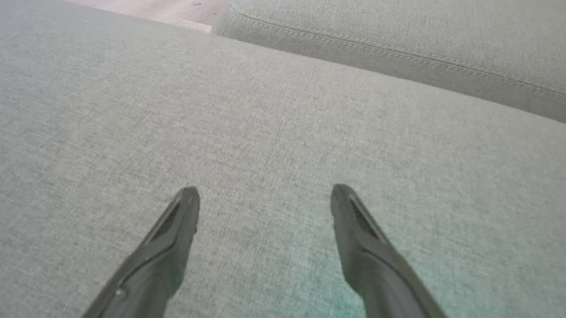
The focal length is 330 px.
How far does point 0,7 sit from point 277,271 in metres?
0.34

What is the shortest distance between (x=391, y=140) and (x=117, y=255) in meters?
0.15

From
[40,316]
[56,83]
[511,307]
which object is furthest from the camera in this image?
[56,83]

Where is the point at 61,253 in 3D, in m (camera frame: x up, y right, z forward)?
(-0.034, -0.079, 0.110)

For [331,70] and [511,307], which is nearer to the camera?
[511,307]

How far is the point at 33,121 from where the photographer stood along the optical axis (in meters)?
0.16

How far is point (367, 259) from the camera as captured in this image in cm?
8.0

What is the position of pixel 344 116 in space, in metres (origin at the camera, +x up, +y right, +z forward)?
(0.025, 0.036, 0.198)

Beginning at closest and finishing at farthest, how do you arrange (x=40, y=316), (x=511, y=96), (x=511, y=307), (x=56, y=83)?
1. (x=40, y=316)
2. (x=511, y=307)
3. (x=56, y=83)
4. (x=511, y=96)

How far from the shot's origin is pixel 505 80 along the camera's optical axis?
1.216 feet

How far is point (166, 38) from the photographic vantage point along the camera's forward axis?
0.837 feet

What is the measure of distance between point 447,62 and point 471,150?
22.4 centimetres

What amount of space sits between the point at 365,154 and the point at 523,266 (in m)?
0.08

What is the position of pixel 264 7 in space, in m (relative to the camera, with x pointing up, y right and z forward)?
(0.189, -0.024, 0.413)

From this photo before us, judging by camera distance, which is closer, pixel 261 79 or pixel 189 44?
pixel 261 79

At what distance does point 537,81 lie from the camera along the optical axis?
368mm

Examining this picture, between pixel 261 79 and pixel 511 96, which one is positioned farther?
pixel 511 96

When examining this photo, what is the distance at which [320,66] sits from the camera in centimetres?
26.0

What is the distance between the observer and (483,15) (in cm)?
41.4

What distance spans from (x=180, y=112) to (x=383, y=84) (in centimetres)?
15.1

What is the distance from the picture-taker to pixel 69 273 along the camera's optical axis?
0.10m

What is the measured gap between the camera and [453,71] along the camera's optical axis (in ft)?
1.24

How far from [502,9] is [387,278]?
48.7 cm
